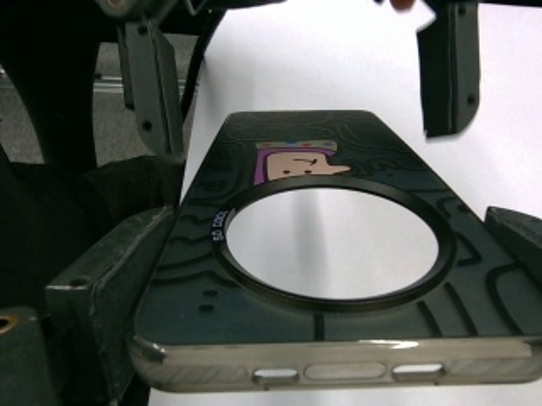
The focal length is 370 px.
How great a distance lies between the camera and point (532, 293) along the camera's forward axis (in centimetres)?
6.8

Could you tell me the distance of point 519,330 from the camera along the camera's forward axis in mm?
61

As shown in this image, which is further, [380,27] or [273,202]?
[380,27]

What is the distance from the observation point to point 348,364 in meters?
0.061

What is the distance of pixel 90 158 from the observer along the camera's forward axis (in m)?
0.524

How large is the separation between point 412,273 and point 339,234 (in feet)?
0.168

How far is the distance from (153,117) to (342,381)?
0.088m

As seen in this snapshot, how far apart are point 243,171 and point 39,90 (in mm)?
404

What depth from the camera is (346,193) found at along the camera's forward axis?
26.1 centimetres

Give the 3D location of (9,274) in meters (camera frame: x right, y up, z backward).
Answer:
(-0.151, -0.042, -0.223)

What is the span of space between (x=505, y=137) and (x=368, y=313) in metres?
0.324

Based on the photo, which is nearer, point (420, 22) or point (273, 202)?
point (273, 202)

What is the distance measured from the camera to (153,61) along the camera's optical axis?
11.0cm

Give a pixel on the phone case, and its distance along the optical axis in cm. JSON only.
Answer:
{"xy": [336, 246], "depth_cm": 23.3}

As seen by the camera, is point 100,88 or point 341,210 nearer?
point 341,210

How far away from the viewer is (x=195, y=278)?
7.5 centimetres

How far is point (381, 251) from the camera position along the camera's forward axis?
0.232 metres

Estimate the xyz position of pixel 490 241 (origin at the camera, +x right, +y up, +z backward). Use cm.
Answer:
(5.2, -0.9, -8.3)
